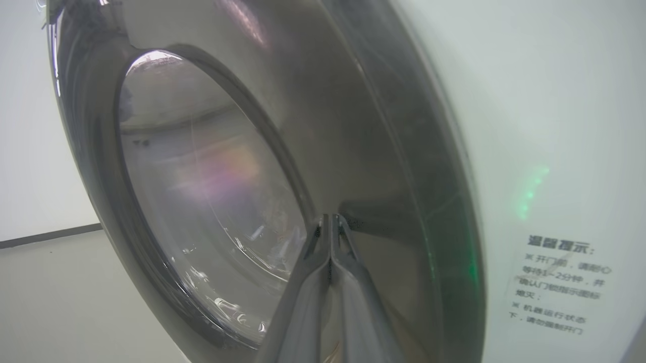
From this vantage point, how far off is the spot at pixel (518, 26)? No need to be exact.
0.07 m

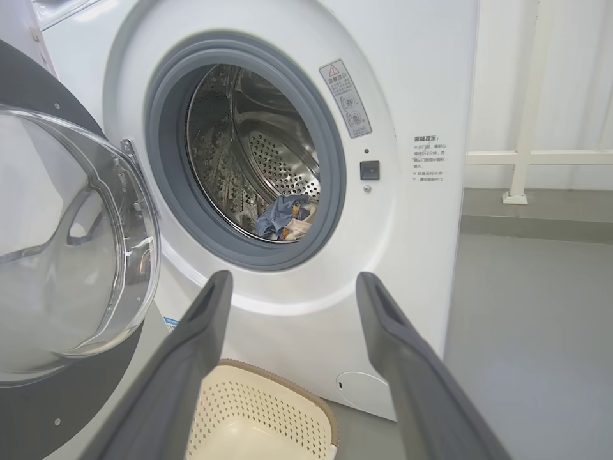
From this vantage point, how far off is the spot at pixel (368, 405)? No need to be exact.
0.55 m

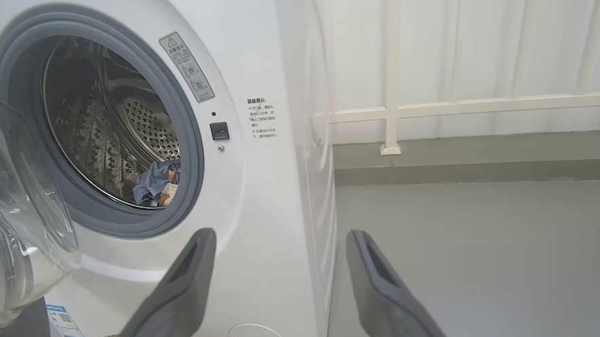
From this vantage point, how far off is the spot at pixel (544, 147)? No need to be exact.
1.16 m

